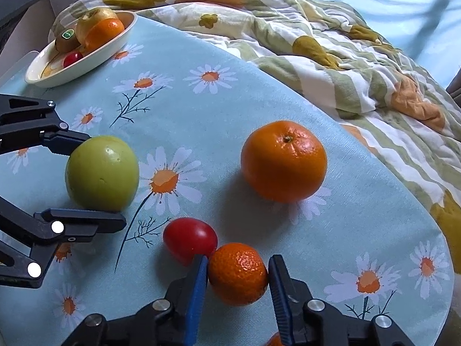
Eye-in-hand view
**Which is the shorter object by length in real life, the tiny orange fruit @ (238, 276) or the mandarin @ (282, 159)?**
The tiny orange fruit

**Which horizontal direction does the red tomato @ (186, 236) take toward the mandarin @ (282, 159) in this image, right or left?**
Right

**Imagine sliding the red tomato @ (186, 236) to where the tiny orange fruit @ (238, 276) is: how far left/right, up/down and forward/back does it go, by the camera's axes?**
Right by 3.0 cm, down by 1.7 cm, back by 2.2 cm

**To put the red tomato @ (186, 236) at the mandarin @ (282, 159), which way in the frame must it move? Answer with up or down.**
Up

